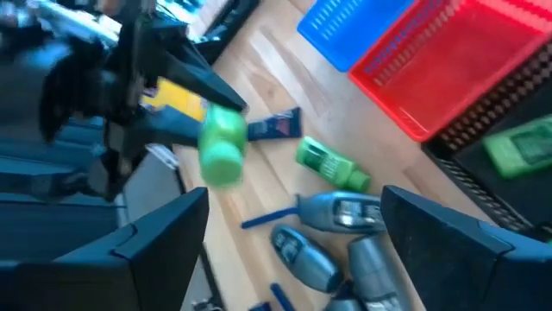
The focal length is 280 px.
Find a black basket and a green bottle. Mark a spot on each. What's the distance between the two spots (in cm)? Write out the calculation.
Black basket: at (516, 102), depth ≈ 24.5 cm
Green bottle: at (336, 168), depth ≈ 32.2 cm
Offset across the image ≈ 15.4 cm
Depth offset = 32.2 - 24.5 = 7.7 cm
Straight-line distance = sqrt(offset across the image^2 + depth offset^2) = sqrt(15.4^2 + 7.7^2) = 17.2 cm
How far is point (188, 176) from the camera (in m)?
0.547
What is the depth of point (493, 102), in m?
0.240
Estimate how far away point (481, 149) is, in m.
0.257
